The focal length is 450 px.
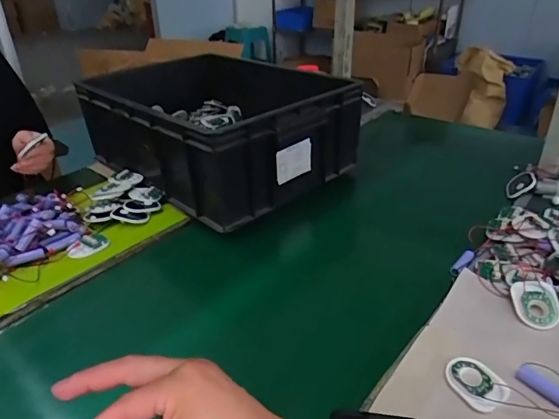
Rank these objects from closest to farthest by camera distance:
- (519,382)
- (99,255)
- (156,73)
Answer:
1. (519,382)
2. (99,255)
3. (156,73)

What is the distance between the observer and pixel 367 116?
120.9 centimetres

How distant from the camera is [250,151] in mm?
682

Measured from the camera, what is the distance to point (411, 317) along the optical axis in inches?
29.32

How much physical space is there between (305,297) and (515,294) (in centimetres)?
35.6

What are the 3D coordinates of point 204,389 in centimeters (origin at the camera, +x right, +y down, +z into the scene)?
(-4.8, 11.4, 28.3)

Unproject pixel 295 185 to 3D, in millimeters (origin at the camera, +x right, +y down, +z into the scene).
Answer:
(28, -43, 790)

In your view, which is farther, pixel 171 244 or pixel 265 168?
pixel 171 244

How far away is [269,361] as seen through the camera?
2.805 feet

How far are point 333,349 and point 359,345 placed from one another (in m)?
0.048

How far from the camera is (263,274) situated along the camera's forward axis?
79.1 centimetres

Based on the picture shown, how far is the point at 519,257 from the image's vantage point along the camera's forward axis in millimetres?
612

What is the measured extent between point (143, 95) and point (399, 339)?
29.95 inches

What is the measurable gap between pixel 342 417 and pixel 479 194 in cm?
70.9

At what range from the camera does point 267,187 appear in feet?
2.428

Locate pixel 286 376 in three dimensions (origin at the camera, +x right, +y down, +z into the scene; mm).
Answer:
(14, 320, 855)

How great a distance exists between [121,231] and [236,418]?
1.657ft

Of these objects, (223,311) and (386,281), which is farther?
(223,311)

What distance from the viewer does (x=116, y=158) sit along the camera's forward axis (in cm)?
94.8

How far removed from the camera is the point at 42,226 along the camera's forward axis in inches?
26.10

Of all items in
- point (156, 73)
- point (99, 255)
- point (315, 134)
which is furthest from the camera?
point (156, 73)

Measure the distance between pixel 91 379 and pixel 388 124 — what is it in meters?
1.004

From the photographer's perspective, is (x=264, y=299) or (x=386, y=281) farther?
(x=264, y=299)
